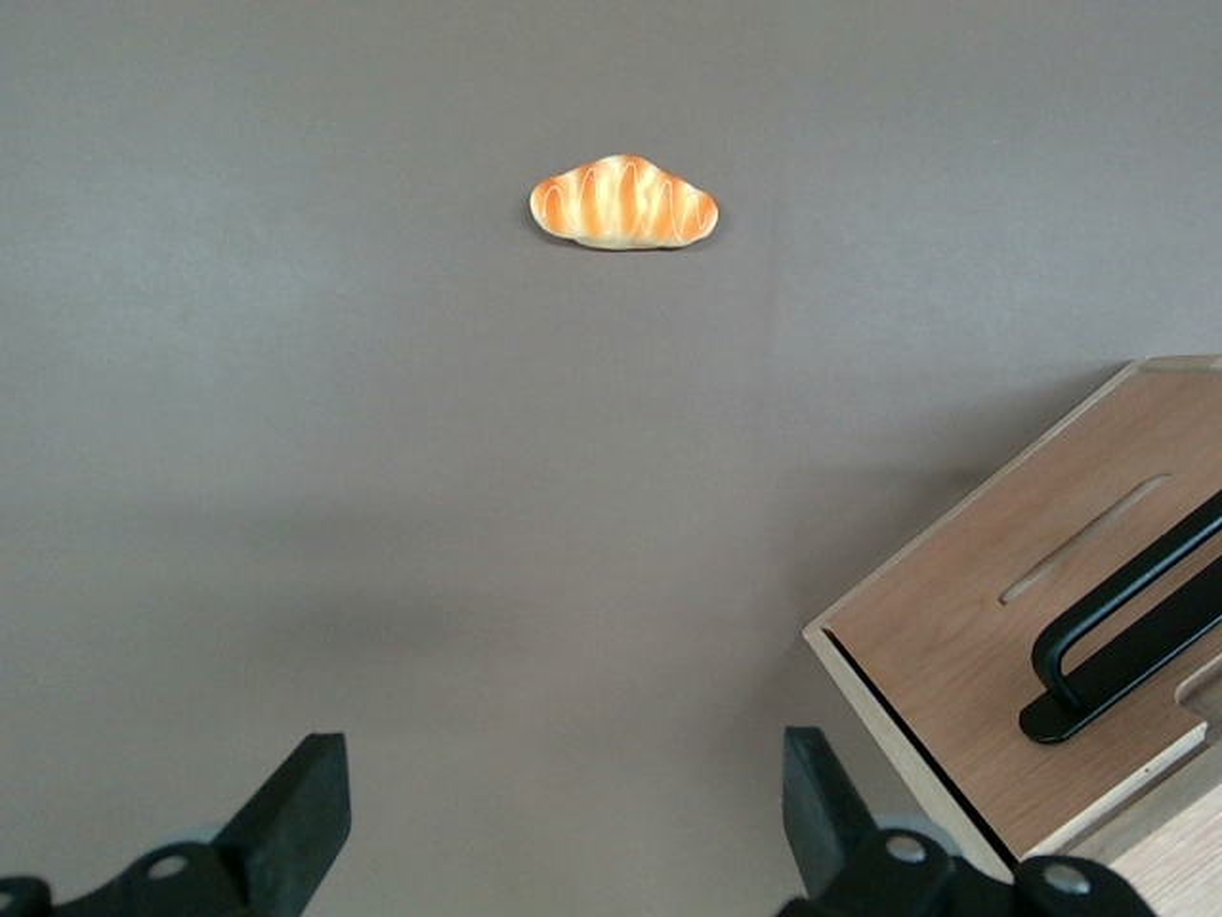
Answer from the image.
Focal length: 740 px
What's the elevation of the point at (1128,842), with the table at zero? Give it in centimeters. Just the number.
32.1
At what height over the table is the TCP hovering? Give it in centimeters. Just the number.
41.1
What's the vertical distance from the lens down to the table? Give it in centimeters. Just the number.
56.8
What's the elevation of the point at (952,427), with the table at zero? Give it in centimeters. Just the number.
0.0
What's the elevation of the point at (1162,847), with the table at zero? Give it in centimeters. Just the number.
32.5
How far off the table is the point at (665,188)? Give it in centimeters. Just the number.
2.5
